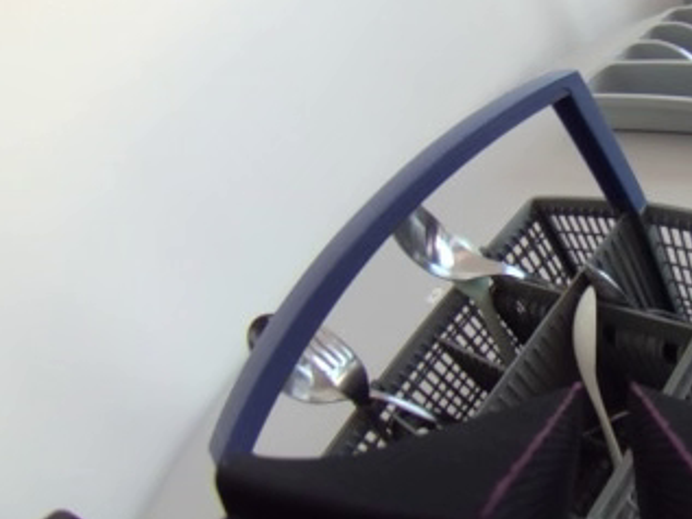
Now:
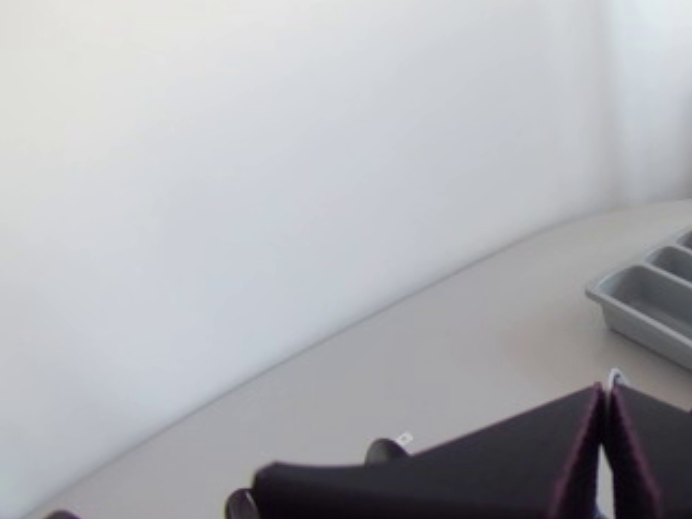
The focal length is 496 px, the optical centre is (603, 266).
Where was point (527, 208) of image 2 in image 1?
[488, 74]
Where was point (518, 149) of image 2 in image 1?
[462, 21]
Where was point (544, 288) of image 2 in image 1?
[530, 127]
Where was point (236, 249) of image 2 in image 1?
[222, 202]
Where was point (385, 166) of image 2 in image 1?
[340, 73]
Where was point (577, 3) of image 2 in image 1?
out of view
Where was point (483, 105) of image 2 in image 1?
out of view
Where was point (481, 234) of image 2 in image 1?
[453, 110]
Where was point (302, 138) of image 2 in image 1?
[253, 74]
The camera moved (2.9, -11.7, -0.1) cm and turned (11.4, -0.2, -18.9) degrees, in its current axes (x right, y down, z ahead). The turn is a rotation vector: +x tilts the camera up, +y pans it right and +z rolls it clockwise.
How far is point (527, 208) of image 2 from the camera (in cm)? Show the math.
Match in image 1: (488, 74)
Lens distortion: too large to triangulate
Estimated depth ≈ 86.3 cm
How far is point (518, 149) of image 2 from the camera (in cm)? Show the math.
Match in image 1: (462, 21)
Lens distortion: too large to triangulate
Estimated depth ≈ 81.1 cm
